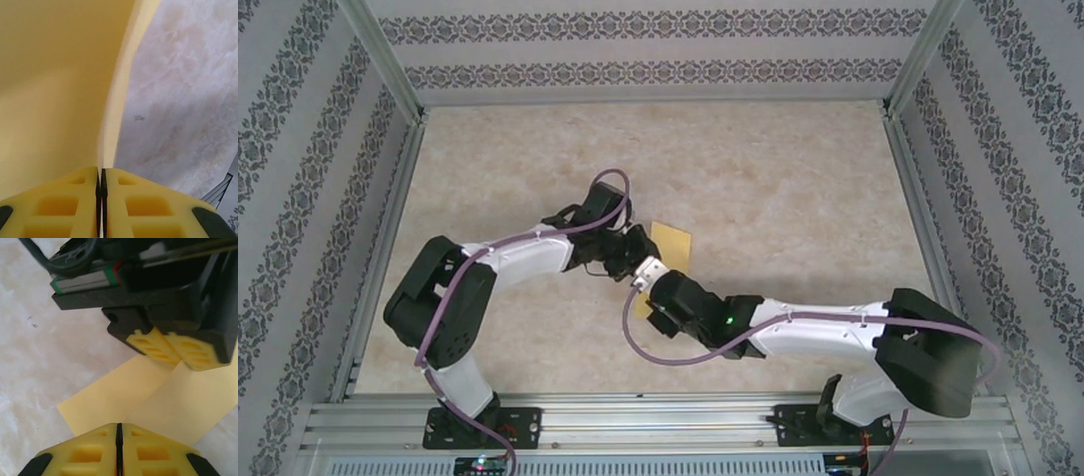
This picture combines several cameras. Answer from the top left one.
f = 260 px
Input: sideways and vertical correction to aim the gripper at the paper at x=39, y=57?
A. right by 3 centimetres and up by 3 centimetres
B. left by 3 centimetres and up by 3 centimetres
C. left by 3 centimetres and down by 3 centimetres
D. right by 3 centimetres and down by 3 centimetres
Output: B
Input: How far must the end effector move forward until its tips are level with the paper at x=39, y=57?
A. 5 centimetres
B. 2 centimetres
Output: A
